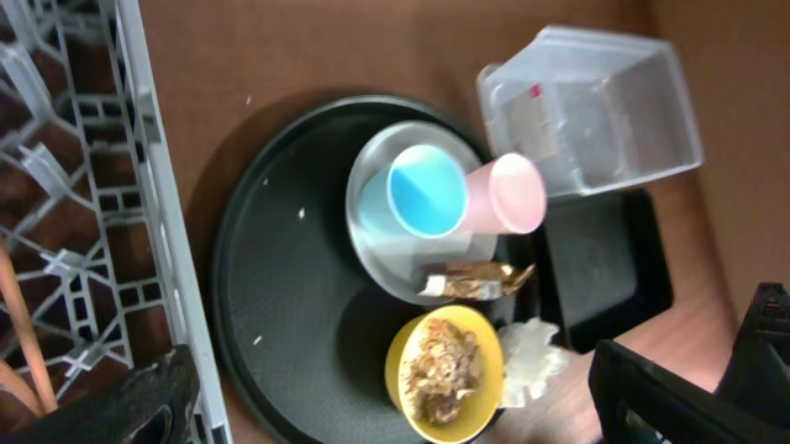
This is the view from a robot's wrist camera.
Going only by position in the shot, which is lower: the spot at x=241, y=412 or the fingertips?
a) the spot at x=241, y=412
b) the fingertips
a)

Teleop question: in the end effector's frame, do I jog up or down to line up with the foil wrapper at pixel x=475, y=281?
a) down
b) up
a)

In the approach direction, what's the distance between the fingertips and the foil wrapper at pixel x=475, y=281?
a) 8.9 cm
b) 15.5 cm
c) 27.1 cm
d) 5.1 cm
c)

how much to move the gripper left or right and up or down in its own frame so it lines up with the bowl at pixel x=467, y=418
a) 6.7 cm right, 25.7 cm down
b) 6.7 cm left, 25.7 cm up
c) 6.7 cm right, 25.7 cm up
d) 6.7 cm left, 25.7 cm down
a)

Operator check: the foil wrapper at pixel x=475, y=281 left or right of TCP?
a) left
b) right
b)

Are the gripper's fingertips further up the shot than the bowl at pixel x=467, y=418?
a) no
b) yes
b)

